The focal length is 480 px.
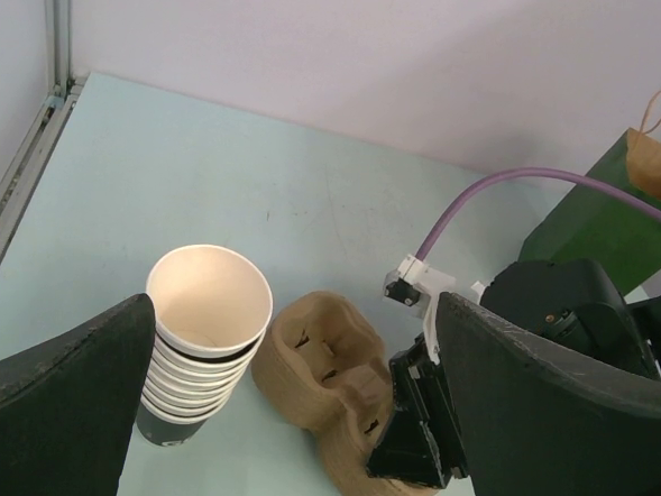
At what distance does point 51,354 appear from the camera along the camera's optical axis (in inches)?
3.66

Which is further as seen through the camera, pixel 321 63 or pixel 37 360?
pixel 321 63

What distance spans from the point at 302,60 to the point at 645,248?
0.595 meters

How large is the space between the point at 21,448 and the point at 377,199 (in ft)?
2.667

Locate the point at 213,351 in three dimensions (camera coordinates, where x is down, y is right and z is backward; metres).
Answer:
(0.068, -0.076, -0.310)

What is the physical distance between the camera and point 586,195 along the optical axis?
2.448 feet

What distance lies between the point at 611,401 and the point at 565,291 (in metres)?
0.217

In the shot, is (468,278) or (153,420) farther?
(468,278)

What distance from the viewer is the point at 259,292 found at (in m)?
0.355

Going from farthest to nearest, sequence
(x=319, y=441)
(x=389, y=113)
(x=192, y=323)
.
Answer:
(x=389, y=113)
(x=319, y=441)
(x=192, y=323)

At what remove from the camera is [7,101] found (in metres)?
0.617

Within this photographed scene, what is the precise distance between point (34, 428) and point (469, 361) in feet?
0.312

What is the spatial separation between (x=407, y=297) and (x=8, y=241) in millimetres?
494

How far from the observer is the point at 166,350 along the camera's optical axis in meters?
0.316

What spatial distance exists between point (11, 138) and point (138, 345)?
69.0 centimetres

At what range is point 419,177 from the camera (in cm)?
96.2

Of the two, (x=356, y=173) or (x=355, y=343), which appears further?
(x=356, y=173)

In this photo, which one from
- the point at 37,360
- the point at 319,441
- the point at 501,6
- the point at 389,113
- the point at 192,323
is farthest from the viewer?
the point at 389,113

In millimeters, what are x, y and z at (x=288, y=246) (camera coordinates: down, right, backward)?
(-2, -63, -712)

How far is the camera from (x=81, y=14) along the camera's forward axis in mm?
734

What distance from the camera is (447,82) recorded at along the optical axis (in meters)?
0.901

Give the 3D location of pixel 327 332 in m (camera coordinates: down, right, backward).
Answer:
(0.091, -0.005, -0.519)

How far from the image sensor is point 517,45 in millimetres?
863
